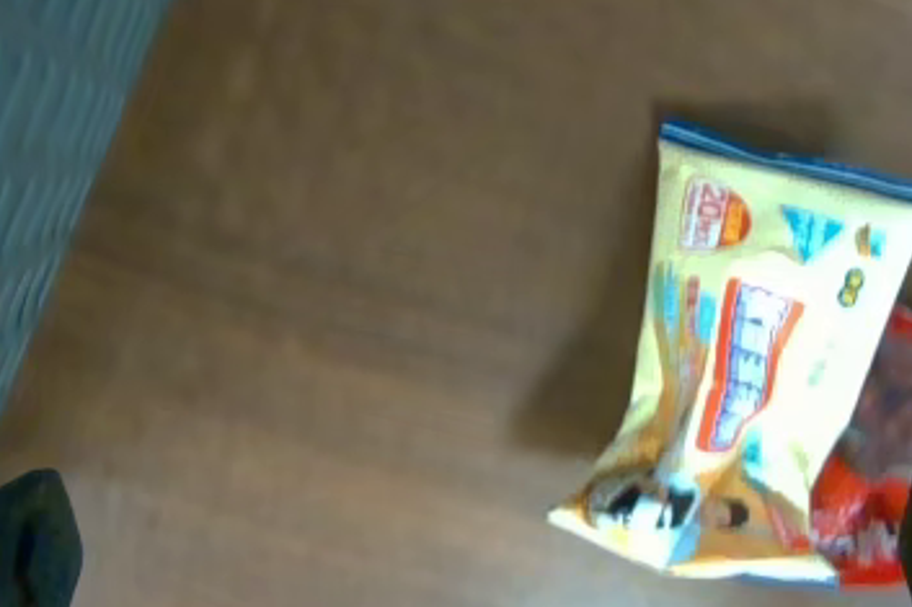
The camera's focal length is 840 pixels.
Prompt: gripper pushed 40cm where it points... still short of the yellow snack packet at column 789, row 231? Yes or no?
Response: No.

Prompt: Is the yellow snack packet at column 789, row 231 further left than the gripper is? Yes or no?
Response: No.

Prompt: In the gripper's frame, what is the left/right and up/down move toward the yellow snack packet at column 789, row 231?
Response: 14.4cm right, then 11.6cm down.

